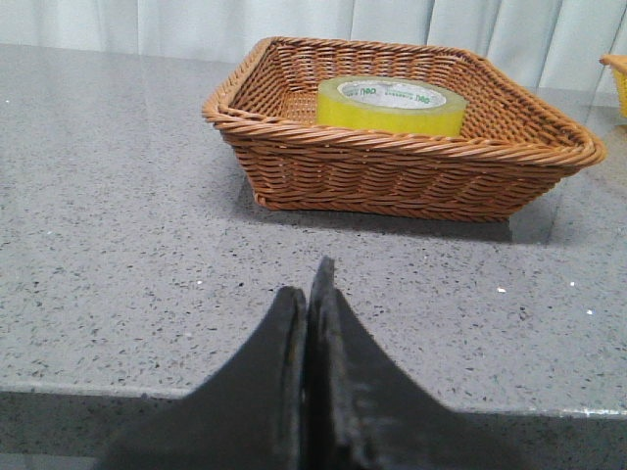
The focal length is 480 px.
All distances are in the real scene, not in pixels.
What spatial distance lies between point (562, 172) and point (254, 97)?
24.2 cm

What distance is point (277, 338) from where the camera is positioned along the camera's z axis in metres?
0.089

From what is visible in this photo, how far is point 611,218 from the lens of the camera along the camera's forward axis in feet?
1.153

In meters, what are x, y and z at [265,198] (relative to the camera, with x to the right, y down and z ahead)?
(-0.032, -0.010, 0.317)

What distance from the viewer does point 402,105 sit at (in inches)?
15.90

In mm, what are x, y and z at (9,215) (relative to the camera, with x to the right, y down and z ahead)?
(-183, 2, 290)

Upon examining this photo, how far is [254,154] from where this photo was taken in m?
0.286

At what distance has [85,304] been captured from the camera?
225 mm

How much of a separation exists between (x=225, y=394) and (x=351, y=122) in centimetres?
27.6

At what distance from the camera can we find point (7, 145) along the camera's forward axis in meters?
0.387

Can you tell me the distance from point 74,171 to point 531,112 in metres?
0.344

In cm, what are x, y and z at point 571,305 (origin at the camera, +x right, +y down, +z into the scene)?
(13.4, 4.8, 25.3)

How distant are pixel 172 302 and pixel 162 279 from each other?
0.020 metres

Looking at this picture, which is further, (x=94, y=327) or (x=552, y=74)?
(x=552, y=74)

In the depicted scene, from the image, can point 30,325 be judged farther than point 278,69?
No

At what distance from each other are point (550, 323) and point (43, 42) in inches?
30.90

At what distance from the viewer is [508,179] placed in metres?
0.286

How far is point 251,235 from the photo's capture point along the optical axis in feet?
0.950

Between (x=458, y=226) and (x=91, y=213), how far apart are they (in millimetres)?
235

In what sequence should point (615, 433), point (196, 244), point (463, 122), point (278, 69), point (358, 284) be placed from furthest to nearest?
point (278, 69)
point (463, 122)
point (196, 244)
point (358, 284)
point (615, 433)

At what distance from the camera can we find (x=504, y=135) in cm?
38.6

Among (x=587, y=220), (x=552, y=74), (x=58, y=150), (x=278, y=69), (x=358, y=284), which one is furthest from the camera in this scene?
(x=552, y=74)

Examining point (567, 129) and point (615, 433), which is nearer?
point (615, 433)
